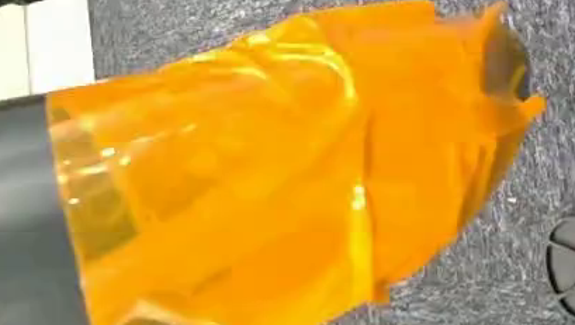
The estimated depth of the point at (453, 273) from the camera is 63cm.
The distance from the camera to the point at (506, 306) is 60cm.
The camera's distance to the point at (492, 268) comes out to 61cm.
Going straight from the point at (489, 280) to the point at (506, 306) covers 3cm.
From the viewpoint of this photo, the point at (529, 6) is 55cm away.
